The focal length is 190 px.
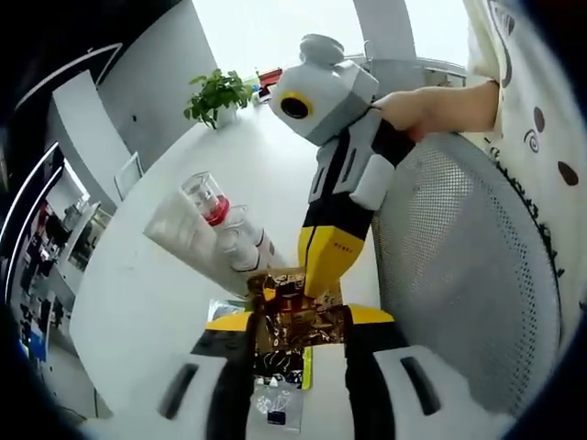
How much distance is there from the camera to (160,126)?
7.073ft

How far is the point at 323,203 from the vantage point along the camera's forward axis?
140 mm

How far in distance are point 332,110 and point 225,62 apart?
2.541 m

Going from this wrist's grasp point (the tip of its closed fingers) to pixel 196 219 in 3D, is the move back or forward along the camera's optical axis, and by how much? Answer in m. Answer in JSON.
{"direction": "forward", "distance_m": 0.039}

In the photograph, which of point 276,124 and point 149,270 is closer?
point 149,270

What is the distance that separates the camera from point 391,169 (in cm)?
10.6

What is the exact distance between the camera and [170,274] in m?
0.324

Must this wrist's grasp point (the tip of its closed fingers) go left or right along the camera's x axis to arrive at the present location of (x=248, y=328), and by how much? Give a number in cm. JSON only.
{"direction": "left", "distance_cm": 2.3}

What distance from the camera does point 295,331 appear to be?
0.115 meters

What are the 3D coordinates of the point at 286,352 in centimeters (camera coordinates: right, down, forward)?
(-1.3, 16.1, 19.4)

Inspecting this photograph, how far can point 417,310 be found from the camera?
18.4 centimetres

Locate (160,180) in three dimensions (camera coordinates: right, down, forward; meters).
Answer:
(-0.628, -0.179, 0.709)

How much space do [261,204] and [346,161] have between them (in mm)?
279

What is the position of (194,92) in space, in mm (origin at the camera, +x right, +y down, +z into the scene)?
(-1358, -1681, 1881)

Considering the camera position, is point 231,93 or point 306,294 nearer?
point 306,294

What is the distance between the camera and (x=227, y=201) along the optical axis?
0.693ft

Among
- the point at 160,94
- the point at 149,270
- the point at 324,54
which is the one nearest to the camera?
the point at 324,54

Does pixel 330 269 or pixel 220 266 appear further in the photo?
pixel 220 266

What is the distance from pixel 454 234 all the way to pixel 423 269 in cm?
6.2

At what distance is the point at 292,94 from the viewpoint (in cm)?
11.9

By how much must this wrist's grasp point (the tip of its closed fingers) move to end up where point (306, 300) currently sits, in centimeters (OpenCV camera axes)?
(0.9, 0.4, -0.2)

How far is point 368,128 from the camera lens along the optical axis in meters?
0.110

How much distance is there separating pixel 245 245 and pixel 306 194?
21.0 centimetres

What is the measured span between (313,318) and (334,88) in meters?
0.154

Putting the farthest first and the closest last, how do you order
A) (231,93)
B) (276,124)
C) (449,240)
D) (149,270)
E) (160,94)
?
(160,94)
(231,93)
(276,124)
(149,270)
(449,240)

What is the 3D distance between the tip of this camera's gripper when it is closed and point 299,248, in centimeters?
3.4

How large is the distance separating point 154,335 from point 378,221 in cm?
45.0
